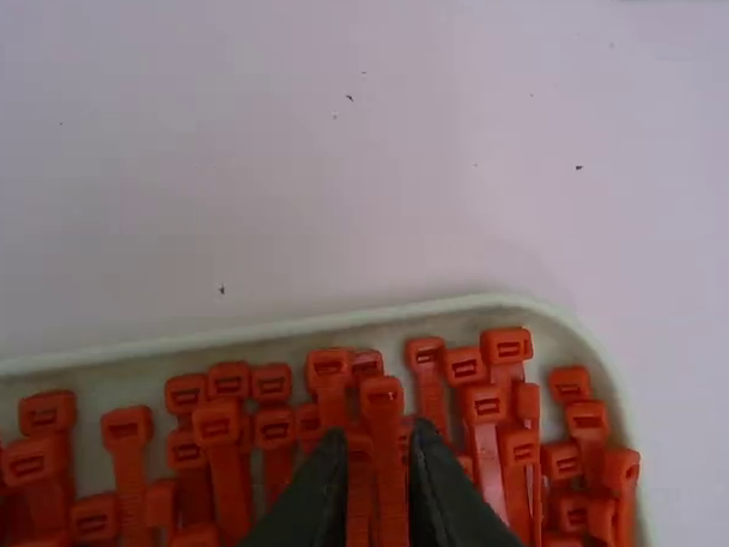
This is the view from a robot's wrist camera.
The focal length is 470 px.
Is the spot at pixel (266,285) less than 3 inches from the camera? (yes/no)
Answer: No.
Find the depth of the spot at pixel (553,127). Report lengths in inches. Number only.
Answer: 5.6
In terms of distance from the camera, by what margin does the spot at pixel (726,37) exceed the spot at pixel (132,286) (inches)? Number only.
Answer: 1.7
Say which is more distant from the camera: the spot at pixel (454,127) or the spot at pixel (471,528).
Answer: spot at pixel (454,127)
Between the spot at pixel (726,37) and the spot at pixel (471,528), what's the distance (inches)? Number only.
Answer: 7.4
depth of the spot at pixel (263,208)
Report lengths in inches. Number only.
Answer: 4.9
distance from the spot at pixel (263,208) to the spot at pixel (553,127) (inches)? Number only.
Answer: 3.6
